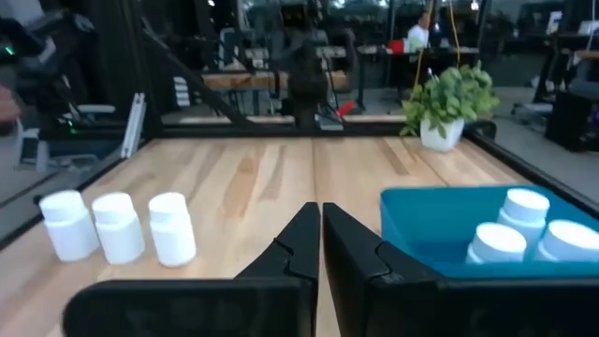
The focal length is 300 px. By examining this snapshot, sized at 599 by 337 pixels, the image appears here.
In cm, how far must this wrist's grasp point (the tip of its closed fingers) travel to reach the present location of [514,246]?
21.9

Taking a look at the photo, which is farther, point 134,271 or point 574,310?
point 134,271

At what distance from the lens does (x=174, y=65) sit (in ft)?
2.24

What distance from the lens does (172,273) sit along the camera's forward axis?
0.32 m

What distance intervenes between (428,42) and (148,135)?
379.8 centimetres

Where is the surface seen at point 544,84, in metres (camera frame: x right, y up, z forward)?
(2.861, 0.942, 3.501)

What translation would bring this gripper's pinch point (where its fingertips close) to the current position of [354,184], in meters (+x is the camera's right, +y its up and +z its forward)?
(0.081, -0.013, 0.392)

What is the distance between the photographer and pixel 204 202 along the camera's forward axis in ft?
1.50

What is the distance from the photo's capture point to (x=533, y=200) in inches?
11.66

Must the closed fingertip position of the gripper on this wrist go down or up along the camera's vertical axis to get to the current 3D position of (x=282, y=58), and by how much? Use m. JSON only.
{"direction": "up", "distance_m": 0.186}

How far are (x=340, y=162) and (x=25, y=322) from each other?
1.564 feet

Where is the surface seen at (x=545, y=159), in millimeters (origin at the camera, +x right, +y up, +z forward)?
(2127, 53, 2593)

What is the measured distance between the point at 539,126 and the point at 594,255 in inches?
159.52

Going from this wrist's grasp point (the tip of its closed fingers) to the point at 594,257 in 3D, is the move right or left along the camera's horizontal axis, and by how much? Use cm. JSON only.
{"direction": "right", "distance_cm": 22.5}

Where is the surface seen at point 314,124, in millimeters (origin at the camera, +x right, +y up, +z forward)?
(39, 99, 719)

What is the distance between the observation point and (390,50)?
11.966 ft

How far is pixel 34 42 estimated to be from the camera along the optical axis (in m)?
0.65

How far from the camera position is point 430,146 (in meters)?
0.63

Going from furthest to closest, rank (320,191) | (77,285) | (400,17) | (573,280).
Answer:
1. (400,17)
2. (320,191)
3. (77,285)
4. (573,280)

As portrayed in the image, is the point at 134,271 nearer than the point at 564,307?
No

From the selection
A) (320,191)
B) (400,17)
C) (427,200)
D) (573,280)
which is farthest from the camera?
(400,17)

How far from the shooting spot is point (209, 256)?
347mm

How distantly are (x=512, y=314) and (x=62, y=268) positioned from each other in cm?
41.9

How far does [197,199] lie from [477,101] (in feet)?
1.72

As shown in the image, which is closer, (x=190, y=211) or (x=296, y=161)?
(x=190, y=211)

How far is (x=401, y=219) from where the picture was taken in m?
0.38

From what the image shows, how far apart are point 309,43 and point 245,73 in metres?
1.33
